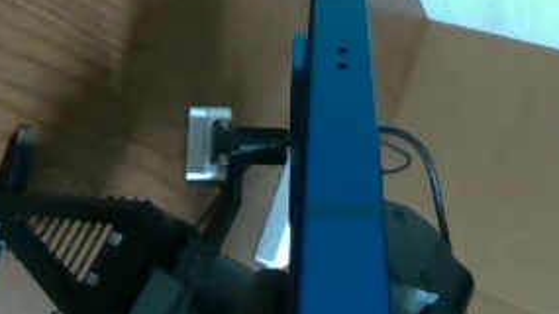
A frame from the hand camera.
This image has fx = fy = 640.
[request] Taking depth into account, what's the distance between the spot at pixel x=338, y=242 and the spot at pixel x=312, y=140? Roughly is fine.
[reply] 18 millimeters
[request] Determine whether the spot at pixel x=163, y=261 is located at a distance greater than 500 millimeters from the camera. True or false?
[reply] false
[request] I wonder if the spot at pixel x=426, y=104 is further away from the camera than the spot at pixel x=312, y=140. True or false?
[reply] true
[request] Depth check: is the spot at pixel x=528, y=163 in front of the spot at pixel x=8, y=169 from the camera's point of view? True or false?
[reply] false
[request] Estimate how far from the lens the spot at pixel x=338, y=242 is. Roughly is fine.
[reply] 80 millimeters
